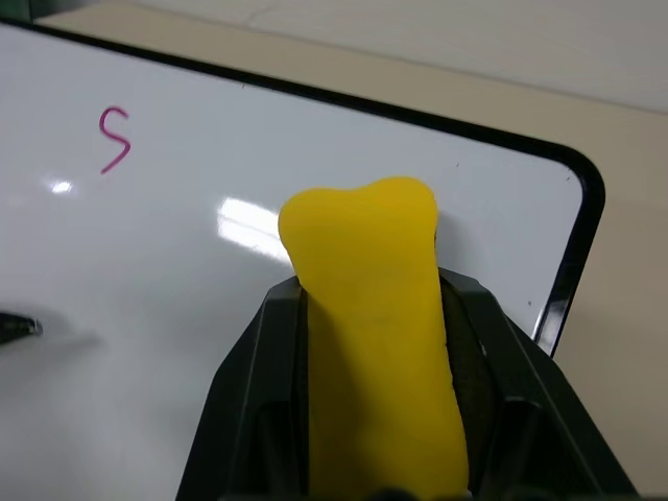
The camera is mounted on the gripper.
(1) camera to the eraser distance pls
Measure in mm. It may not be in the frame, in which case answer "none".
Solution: The camera is separated from the eraser by 85 mm.
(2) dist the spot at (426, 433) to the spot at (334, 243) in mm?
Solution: The segment joining the spot at (426, 433) and the spot at (334, 243) has a length of 42 mm.
